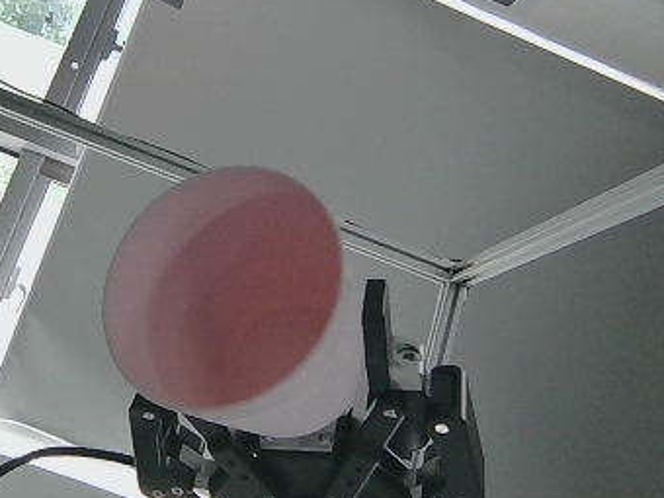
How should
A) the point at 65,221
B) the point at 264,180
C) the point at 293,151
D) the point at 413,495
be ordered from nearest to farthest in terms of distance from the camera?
1. the point at 264,180
2. the point at 413,495
3. the point at 65,221
4. the point at 293,151

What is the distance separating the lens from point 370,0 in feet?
9.624

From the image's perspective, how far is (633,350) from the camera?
2.957 metres

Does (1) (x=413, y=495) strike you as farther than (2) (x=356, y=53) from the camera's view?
No

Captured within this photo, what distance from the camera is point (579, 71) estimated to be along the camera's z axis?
121.48 inches

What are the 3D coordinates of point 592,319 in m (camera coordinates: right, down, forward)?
(0.804, 0.218, 2.939)

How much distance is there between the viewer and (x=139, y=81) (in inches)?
106.52

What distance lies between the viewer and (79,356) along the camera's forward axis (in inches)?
96.50

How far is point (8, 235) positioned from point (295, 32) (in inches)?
42.78

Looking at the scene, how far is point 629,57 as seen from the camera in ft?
9.753

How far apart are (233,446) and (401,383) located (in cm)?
8.1

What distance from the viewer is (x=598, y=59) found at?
3.033 m

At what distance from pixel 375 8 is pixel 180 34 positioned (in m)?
0.639

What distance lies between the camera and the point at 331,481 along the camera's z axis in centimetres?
39.7

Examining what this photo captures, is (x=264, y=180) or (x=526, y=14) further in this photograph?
(x=526, y=14)

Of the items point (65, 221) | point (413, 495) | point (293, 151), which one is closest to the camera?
point (413, 495)

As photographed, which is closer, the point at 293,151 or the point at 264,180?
the point at 264,180

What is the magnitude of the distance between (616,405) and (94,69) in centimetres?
193.5

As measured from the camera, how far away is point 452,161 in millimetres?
2921

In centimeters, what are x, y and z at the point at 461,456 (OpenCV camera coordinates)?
(5.6, 9.1, 40.8)

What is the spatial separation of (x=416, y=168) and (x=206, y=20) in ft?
2.641

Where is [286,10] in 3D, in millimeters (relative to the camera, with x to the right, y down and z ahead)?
(-145, -753, 2855)

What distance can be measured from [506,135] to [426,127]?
26.7cm
